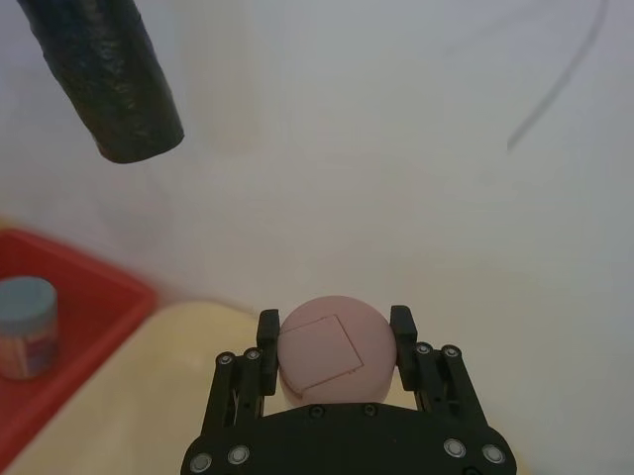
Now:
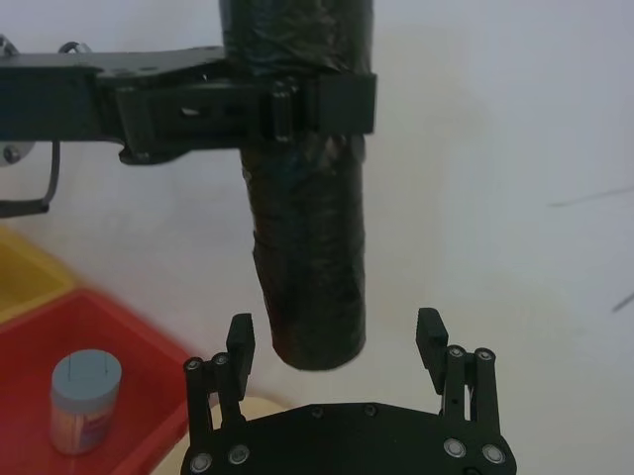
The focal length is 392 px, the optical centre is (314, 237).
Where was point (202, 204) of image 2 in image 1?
hidden
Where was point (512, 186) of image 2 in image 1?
[401, 42]
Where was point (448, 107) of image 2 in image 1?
out of view
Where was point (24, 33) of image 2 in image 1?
out of view
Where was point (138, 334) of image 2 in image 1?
[72, 263]
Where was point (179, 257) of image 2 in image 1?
[97, 176]
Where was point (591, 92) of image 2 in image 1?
out of view
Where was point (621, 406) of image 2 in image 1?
[520, 244]
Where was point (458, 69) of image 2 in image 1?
out of view
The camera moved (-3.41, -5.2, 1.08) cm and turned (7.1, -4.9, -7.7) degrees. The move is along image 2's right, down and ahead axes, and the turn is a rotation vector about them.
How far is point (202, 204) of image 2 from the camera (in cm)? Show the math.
Match in image 1: hidden, so can't triangulate
Estimated depth ~ 32.4 cm
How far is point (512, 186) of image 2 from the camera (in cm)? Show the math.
Match in image 1: (401, 42)
Lens distortion: small
Without the rotation = (401, 42) rotated by (-7.1, 4.9, 7.7) degrees = (453, 110)
Shift in y = 110 - 186 = -76 px
Pixels from centre = 110 - 237 = -127 px
Depth = (focal length * move down - pixels from centre * move ahead) / shift = (392 * (-5.2) - (-127) * 1.08) / (-76) = (-2038.4 - (-137.16)) / (-76) = -1901.24 / (-76) = 25.0 cm
